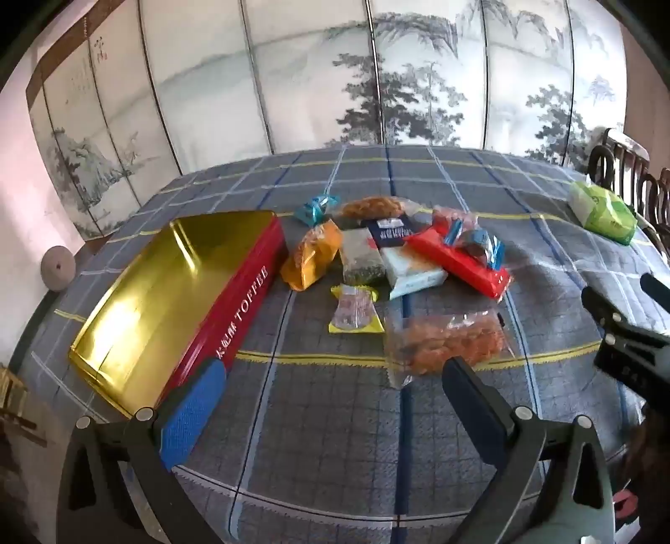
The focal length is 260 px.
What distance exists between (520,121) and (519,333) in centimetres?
121.7

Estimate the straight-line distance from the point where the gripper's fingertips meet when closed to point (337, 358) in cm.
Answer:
6.1

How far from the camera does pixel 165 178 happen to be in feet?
3.639

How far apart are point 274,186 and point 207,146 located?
2.922ft

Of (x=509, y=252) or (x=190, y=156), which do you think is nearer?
(x=509, y=252)

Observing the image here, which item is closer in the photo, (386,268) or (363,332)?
(363,332)

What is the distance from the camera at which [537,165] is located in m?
0.467

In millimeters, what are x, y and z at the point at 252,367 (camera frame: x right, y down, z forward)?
(-65, 66, 191)

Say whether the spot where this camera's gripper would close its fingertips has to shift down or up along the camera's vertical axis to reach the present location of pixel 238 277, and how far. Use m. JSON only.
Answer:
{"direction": "up", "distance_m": 0.040}

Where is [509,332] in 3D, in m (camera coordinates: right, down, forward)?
(0.149, 0.041, 0.179)

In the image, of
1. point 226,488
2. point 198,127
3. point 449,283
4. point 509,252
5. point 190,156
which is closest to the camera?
point 226,488

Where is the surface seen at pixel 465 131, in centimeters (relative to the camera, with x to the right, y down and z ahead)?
(58.4, -67.5, 88.6)

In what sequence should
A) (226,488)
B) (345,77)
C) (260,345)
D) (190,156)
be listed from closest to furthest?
1. (226,488)
2. (260,345)
3. (345,77)
4. (190,156)

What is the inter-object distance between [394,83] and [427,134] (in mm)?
266

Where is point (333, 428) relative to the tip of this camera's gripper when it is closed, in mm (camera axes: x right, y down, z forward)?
(0, 59, 19)

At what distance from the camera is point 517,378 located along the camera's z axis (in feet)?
0.490

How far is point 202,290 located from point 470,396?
27.5cm

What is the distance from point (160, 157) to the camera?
1011mm

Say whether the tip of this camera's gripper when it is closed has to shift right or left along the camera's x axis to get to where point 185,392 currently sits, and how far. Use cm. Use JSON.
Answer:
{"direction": "left", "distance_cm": 5.2}

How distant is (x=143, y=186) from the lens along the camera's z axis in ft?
3.796

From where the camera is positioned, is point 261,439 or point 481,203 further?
point 481,203

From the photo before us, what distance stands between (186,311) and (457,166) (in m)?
0.522

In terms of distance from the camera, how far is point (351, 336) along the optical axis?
0.656ft

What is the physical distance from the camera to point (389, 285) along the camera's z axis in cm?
23.3

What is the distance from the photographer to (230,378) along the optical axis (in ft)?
0.608

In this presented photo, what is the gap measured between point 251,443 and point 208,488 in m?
0.051

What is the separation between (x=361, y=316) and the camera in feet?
0.633
